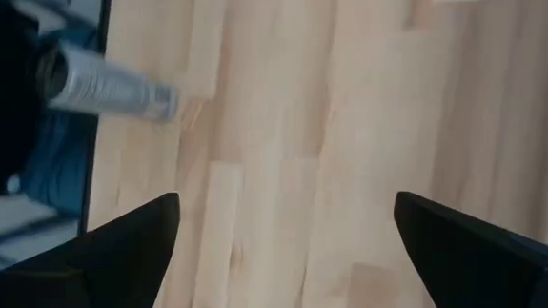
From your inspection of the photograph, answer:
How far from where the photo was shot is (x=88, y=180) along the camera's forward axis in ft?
1.492

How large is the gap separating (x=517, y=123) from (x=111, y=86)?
38.4 centimetres

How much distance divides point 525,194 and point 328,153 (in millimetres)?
177

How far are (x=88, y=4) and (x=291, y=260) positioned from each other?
1.675 ft

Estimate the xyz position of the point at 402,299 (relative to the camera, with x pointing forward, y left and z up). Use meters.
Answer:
(0.309, -0.127, -0.144)

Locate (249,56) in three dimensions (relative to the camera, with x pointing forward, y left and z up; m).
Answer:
(0.372, 0.030, 0.118)

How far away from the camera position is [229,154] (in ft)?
1.236

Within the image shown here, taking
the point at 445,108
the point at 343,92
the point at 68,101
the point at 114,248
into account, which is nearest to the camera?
the point at 114,248

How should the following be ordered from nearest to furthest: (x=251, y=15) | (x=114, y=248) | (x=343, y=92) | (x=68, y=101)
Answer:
1. (x=114, y=248)
2. (x=68, y=101)
3. (x=343, y=92)
4. (x=251, y=15)

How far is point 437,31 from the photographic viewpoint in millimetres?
305

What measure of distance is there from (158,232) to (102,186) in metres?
0.422

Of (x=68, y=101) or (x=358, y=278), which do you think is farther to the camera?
(x=358, y=278)

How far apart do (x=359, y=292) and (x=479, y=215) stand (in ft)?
0.449

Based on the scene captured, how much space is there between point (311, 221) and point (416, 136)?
13.9 cm

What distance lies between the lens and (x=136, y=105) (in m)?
0.341

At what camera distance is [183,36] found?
0.405 metres

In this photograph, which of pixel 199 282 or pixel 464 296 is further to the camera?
pixel 199 282

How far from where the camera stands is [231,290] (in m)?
0.371

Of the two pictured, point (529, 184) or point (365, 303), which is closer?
point (529, 184)

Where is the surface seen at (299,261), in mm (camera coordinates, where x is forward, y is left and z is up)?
(344, -28, -119)

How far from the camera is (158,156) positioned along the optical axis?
1.354 ft

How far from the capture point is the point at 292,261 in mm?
347

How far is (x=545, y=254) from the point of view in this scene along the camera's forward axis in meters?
0.066
